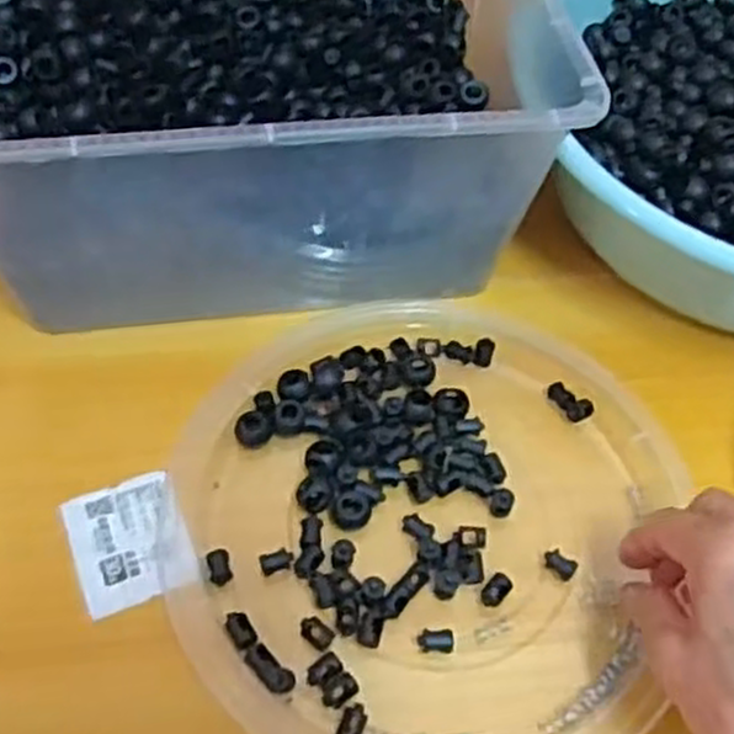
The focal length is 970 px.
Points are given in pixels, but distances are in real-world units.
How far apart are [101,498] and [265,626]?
0.321ft

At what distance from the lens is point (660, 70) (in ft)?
1.794

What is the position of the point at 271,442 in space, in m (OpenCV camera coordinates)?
(-0.046, 0.036, 0.467)

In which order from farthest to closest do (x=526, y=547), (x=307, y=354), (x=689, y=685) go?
(x=307, y=354) > (x=526, y=547) > (x=689, y=685)

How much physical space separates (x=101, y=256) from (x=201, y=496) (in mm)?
120

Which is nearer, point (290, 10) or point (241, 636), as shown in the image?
point (241, 636)

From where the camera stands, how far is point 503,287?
54.3 centimetres

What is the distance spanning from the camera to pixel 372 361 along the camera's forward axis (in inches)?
19.26

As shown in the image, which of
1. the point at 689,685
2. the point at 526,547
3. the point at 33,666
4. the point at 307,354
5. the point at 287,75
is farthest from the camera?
the point at 287,75

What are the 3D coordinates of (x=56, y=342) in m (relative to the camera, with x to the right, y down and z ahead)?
(-0.167, -0.013, 0.522)

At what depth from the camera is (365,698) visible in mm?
397

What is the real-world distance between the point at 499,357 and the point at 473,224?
71 millimetres

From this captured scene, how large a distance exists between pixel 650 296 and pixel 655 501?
12.6 centimetres

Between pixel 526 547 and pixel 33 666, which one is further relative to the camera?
pixel 526 547

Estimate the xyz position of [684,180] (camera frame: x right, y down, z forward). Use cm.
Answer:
(16.3, -9.6, 48.9)

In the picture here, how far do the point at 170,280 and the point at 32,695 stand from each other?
0.189 m

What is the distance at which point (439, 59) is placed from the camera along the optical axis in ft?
1.818

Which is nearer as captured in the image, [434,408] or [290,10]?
[434,408]

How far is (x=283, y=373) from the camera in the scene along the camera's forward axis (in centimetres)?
47.7

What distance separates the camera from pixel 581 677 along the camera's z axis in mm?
412

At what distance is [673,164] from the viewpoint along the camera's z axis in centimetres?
48.9

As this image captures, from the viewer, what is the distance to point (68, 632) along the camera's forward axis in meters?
0.409

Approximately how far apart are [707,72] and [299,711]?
0.402m
